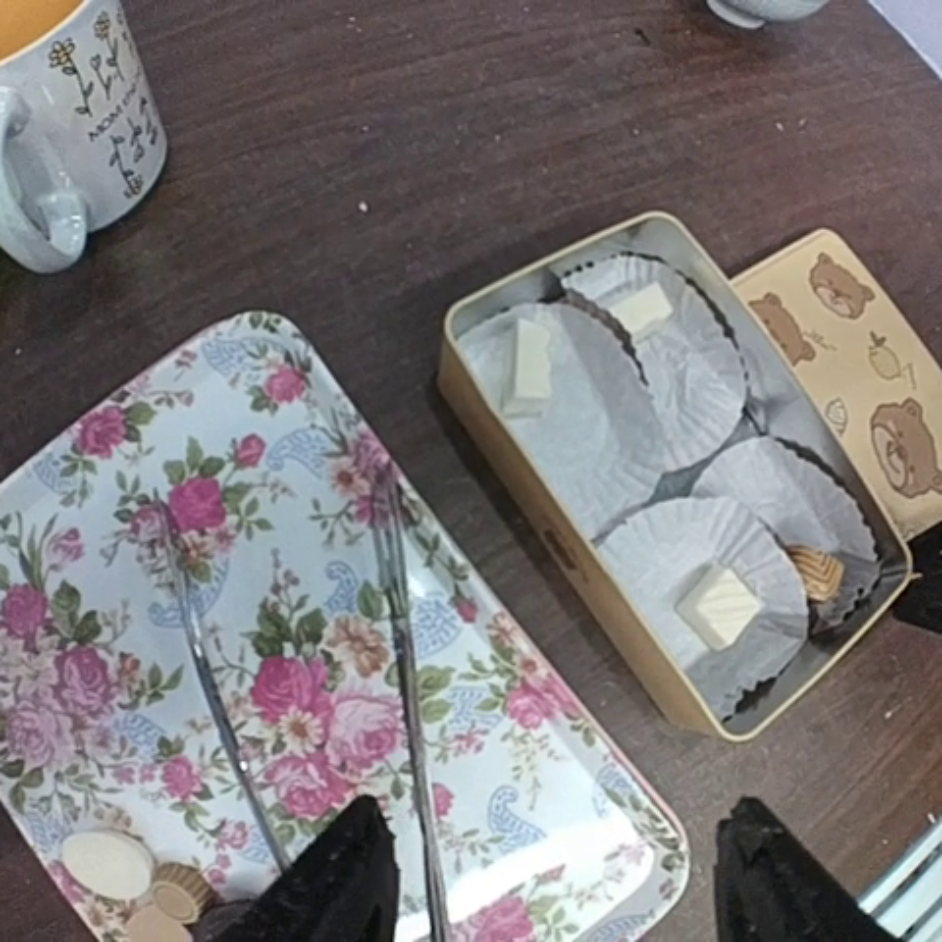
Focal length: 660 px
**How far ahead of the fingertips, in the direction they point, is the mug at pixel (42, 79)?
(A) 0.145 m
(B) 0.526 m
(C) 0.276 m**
(A)

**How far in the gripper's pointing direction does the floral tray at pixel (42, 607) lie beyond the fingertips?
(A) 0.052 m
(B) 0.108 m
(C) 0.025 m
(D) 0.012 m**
(B)

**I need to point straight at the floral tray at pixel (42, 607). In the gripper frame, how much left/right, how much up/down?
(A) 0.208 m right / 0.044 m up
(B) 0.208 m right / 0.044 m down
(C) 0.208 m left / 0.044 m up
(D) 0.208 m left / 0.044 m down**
(D)

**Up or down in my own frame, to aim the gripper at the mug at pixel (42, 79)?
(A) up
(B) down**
(A)

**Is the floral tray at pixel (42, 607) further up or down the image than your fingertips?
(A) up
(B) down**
(A)

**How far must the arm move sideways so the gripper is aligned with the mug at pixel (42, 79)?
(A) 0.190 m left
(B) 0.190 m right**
(A)

